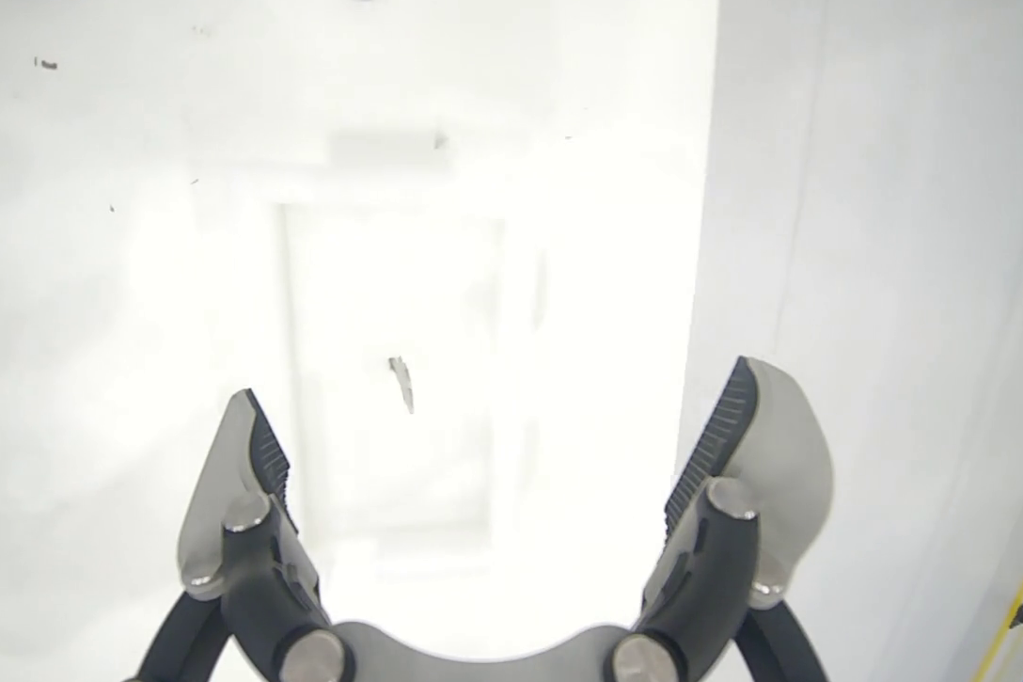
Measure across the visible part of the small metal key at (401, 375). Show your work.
Physical size ~ 3.4 cm
Opposite edges: (394, 356), (414, 405)
Size in the image = sqrt((414 - 394)**2 + (405 - 356)**2) = 53 px
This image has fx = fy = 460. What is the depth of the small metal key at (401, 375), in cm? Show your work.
Distance = focal length * physical size / size in the image = 460 * 3.4 / 53 = 29.5 cm
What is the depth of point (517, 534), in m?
0.332
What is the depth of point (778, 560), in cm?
8.1
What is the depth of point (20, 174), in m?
0.218
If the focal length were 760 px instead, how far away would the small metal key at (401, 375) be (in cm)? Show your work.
Distance = focal length * physical size / size in the image = 760 * 3.4 / 53 = 48.8 cm
